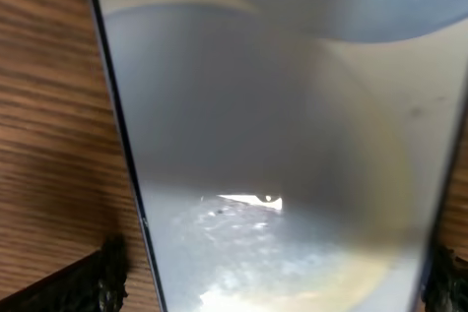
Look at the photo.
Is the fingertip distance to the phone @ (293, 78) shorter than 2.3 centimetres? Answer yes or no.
no
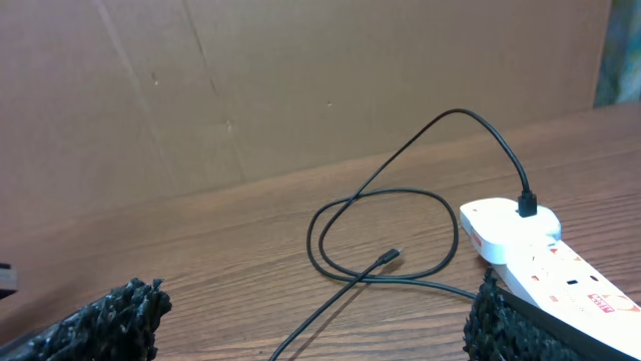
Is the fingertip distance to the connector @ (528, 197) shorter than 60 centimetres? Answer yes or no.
yes
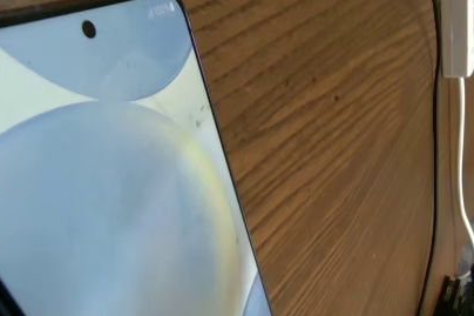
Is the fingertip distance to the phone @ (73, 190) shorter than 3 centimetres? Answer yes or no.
no
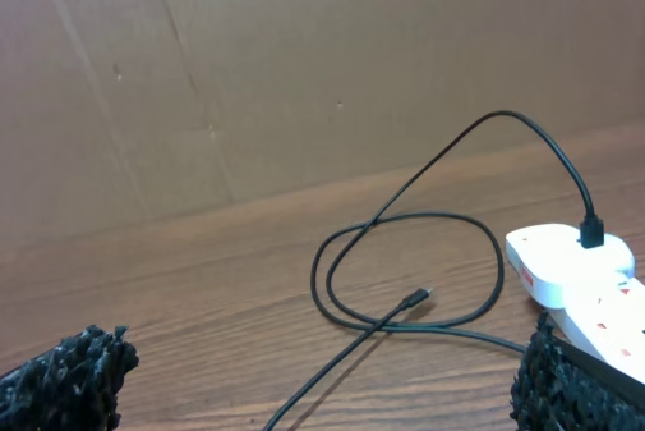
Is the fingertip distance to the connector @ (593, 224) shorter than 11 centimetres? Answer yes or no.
no
